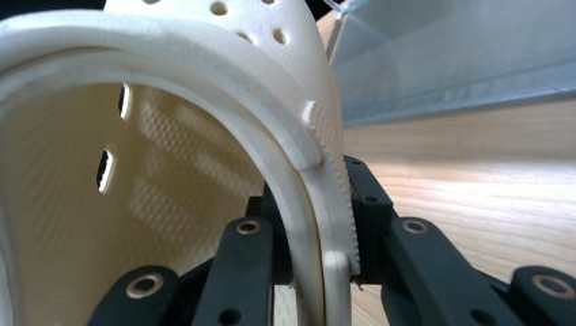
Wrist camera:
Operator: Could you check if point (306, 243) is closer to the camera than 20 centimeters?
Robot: Yes
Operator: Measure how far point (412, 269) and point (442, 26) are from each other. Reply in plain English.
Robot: Approximately 37.0 centimeters.
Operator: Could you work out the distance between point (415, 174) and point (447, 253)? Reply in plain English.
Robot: roughly 26.5 centimeters
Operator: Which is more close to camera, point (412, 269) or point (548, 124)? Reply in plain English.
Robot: Going with point (412, 269).
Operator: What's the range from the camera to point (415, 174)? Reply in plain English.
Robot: 30.9 centimeters from the camera.
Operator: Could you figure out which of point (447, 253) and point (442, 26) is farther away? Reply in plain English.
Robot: Point (442, 26).
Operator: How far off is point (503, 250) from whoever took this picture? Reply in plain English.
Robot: Roughly 21.9 centimeters from the viewpoint.
